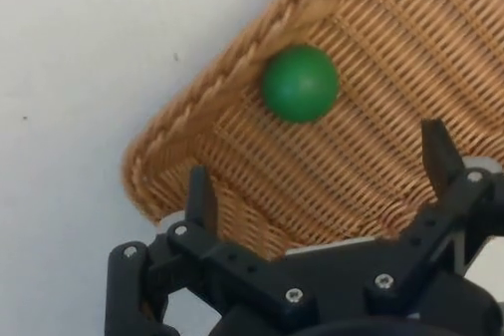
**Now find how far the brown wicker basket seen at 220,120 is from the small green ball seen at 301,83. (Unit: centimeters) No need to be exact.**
The distance is about 8cm.

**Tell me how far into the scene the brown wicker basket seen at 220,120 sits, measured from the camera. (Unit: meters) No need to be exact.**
Looks like 0.39m.

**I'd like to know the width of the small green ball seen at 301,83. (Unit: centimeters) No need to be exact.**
About 4cm.

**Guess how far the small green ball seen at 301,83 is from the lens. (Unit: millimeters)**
It's 330mm away.

